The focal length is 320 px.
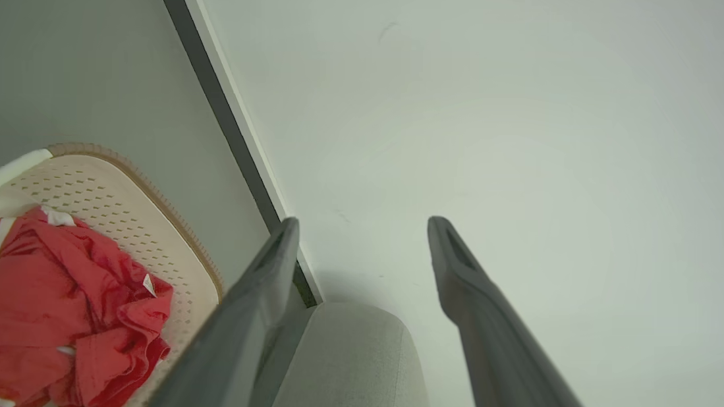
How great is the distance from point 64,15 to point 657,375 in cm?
142.4

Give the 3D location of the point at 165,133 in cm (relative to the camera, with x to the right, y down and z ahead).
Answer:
(-31.2, -11.1, 51.1)

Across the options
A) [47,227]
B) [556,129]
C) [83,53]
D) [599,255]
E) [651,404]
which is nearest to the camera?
[47,227]

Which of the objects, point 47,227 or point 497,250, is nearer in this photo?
point 47,227

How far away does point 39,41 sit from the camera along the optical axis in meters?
0.352

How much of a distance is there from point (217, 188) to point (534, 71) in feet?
1.865

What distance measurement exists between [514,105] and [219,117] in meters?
0.517

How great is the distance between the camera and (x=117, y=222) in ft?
1.174

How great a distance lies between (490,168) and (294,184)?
38.2 cm

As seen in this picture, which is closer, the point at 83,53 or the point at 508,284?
the point at 83,53

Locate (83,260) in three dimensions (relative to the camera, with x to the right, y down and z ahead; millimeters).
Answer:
(-305, 62, 341)

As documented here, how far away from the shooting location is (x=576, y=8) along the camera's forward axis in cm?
42.6

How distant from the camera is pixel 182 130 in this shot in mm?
544

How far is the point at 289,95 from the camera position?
567mm

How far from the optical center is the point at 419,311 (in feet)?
2.767

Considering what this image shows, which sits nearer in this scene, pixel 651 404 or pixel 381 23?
pixel 381 23

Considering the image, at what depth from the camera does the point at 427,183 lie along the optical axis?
619 millimetres

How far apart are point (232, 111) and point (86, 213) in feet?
1.029

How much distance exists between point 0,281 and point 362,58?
0.511 m

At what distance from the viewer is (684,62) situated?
434 millimetres

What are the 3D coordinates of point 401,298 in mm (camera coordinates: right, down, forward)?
(102, 246, 825)

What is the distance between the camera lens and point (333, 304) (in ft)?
2.426

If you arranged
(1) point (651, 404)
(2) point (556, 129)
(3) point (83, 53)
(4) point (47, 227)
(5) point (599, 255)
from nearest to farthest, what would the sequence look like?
(4) point (47, 227), (3) point (83, 53), (2) point (556, 129), (5) point (599, 255), (1) point (651, 404)
